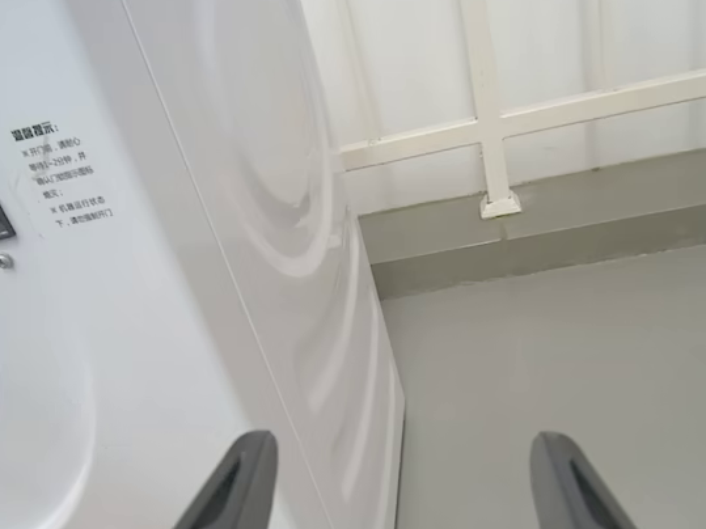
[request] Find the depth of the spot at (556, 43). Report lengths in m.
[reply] 1.163 m, roughly.
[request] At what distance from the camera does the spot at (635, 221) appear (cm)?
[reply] I'd say 109.1 cm.
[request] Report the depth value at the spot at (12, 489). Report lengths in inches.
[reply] 16.7 in, roughly.
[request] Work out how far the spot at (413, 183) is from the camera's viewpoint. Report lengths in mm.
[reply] 1305 mm, roughly.
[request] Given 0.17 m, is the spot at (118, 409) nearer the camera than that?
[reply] Nope
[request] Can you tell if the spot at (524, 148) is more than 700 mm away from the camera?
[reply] Yep
